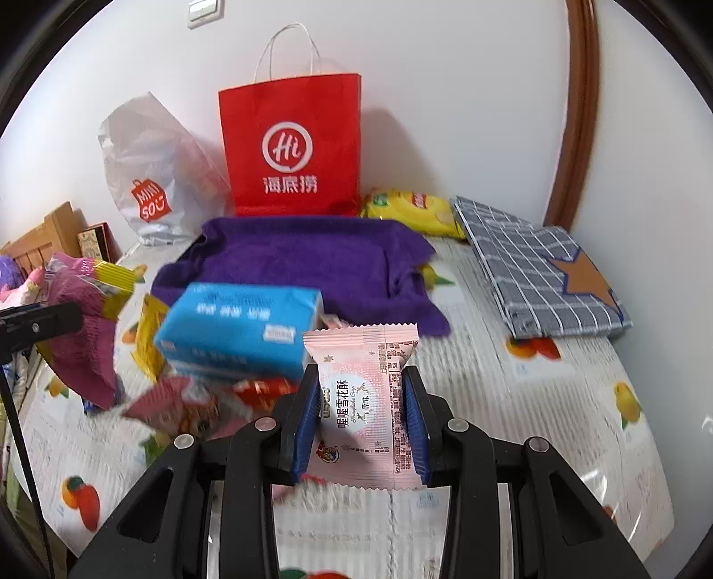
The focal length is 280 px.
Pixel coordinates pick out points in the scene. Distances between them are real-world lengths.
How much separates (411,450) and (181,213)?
20.12 inches

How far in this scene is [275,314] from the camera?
228 millimetres

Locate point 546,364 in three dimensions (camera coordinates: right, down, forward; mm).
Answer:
(210, 70, 256)

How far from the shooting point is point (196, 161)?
1.257ft

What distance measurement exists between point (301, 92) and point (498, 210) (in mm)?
454

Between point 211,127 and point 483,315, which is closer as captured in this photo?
point 483,315

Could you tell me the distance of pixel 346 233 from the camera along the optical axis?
0.434 meters

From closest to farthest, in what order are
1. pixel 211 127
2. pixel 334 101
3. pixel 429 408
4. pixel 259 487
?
pixel 259 487
pixel 429 408
pixel 334 101
pixel 211 127

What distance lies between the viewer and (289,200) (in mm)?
428

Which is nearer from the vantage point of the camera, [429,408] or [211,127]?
[429,408]

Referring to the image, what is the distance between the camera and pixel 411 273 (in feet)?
1.020

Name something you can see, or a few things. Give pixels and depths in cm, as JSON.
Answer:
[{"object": "pale pink snack packet", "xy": [363, 401], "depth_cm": 10.0}, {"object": "white plastic bag", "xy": [152, 178], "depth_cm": 33.6}, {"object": "yellow packet", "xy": [149, 339], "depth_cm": 22.5}, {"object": "yellow chip bag", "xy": [415, 211], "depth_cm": 45.4}, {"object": "folded grey checked cloth", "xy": [535, 271], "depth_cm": 36.5}, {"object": "blue tissue pack", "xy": [241, 329], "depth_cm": 21.4}]

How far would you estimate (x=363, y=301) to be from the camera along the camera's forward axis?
279 millimetres

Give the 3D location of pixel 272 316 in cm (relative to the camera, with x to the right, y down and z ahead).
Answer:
(-7.6, 1.1, 22.6)

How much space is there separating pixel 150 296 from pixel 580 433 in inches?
18.61

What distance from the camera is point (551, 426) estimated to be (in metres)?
0.201

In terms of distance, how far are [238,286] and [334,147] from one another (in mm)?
256

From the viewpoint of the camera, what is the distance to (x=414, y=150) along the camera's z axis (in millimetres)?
479
